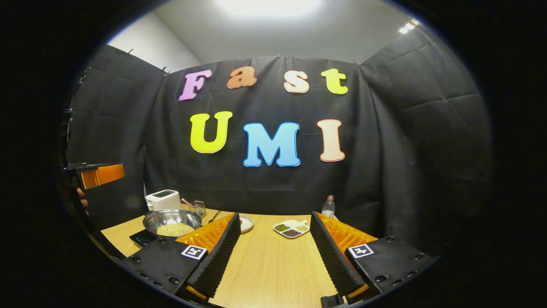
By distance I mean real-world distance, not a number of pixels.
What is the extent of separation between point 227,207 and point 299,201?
1.570 ft

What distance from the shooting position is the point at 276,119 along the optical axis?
89.5 cm

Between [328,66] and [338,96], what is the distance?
0.34 meters

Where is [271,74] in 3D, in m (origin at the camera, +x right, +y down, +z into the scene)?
(-0.013, -0.669, 0.931)

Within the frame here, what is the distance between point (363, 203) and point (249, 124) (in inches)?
37.90

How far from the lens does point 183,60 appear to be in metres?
1.54

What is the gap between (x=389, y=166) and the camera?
623 millimetres

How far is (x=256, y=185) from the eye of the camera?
0.88 meters

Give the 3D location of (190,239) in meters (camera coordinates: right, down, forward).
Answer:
(-0.065, 0.075, 0.080)

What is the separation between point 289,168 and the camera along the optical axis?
87.4 centimetres

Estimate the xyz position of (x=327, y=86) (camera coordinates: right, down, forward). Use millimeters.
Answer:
(382, -541, 877)

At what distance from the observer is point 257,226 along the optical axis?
0.68m

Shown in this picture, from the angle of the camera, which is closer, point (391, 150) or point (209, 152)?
point (391, 150)

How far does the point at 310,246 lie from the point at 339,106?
36.95 inches

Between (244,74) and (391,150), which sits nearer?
(391,150)

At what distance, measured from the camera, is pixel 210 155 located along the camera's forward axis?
2.958 feet

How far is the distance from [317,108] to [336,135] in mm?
236

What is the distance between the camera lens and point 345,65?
2.872ft

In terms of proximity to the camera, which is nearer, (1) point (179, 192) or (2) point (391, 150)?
(2) point (391, 150)

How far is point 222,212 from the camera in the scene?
0.84m

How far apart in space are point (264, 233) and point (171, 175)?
0.80 meters
